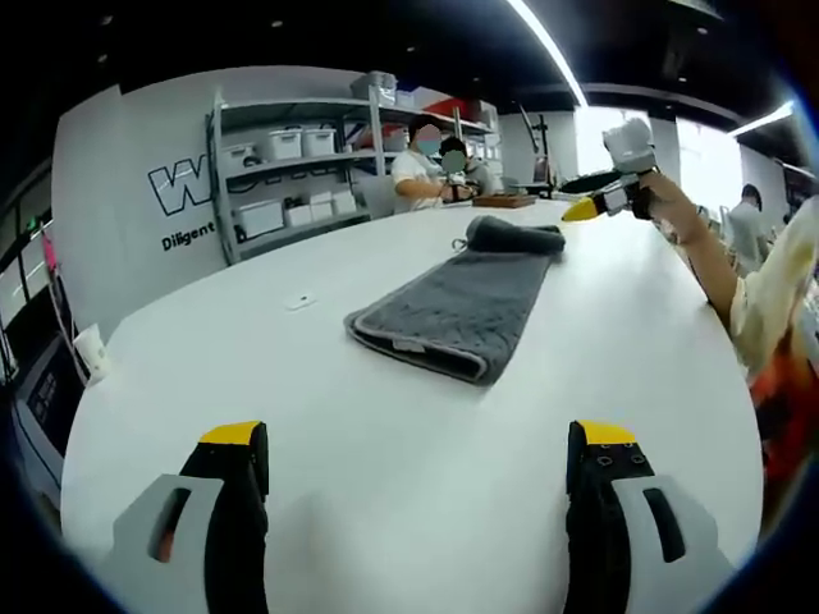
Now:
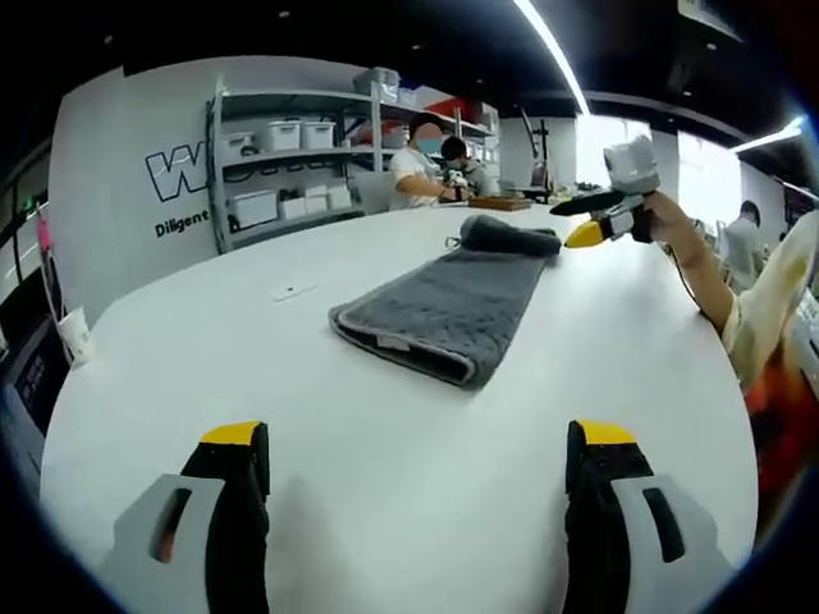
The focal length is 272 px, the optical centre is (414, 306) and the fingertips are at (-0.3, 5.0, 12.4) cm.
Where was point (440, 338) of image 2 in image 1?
[453, 339]
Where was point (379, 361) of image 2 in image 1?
[396, 363]
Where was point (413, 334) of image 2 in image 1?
[427, 336]
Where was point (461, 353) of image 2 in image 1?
[473, 352]
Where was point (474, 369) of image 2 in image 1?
[485, 366]
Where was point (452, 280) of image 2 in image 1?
[460, 284]
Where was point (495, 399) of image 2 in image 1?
[505, 397]
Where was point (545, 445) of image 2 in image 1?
[551, 444]
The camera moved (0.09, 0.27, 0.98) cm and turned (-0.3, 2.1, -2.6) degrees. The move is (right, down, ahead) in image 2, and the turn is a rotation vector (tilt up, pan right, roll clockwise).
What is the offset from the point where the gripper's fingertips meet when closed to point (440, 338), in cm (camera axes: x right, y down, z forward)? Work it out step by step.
Same point in image 1: (453, 339)
Lens distortion: small
Without the rotation = (453, 339) rotated by (0.3, -2.1, 2.6) degrees = (441, 339)
Disparity in x = 441 - 440 = 1 px, too small to triangulate
Depth by eye ≈ 22.3 cm
Right of the camera = (x - centre x) × depth / focal length = (440 - 414) × 22.3 / 272 = 2.1 cm
Down from the camera = (y - centre y) × depth / focal length = (338 - 306) × 22.3 / 272 = 2.6 cm
Offset = (right, down, depth) - fingertips = (2.1, 2.6, 22.3) - (-0.3, 5.0, 12.4) = (2.4, -2.4, 9.9) cm
Is that point where the fingertips would close? no
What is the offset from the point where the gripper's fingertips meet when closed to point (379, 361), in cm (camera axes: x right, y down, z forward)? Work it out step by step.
Same point in image 1: (396, 363)
Lens distortion: small
Without the rotation = (396, 363) rotated by (0.3, -2.1, 2.6) degrees = (383, 361)
Disparity in x = 383 - 379 = 4 px, too small to triangulate
Depth by eye ≈ 22.0 cm
Right of the camera = (x - centre x) × depth / focal length = (379 - 414) × 22.0 / 272 = -2.8 cm
Down from the camera = (y - centre y) × depth / focal length = (361 - 306) × 22.0 / 272 = 4.4 cm
Offset = (right, down, depth) - fingertips = (-2.8, 4.4, 22.0) - (-0.3, 5.0, 12.4) = (-2.5, -0.6, 9.6) cm
Is that point where the fingertips would close? no
